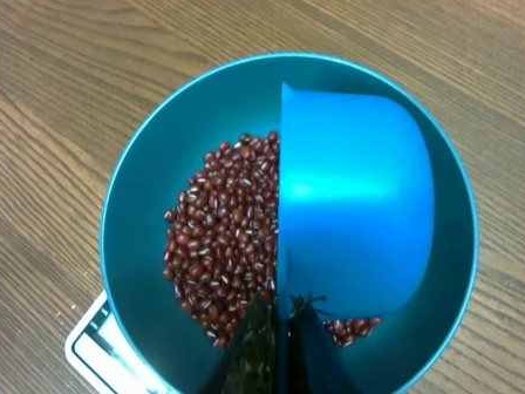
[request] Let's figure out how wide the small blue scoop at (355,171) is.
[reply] About 4.6cm.
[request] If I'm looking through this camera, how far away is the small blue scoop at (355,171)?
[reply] About 10.7cm.
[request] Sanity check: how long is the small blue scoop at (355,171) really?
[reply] About 7.3cm.
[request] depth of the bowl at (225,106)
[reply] About 20.9cm.
